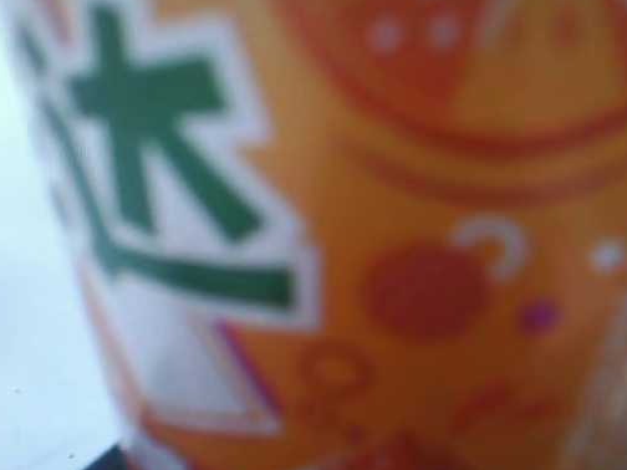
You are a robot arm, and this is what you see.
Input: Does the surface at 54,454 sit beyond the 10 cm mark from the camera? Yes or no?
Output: yes
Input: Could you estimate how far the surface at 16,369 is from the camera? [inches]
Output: about 8.2 in
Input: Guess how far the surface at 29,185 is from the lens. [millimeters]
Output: about 309 mm
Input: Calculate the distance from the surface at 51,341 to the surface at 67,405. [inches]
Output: about 1.3 in
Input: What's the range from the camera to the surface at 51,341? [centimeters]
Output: about 21.9 cm
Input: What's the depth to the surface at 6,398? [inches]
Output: about 7.8 in
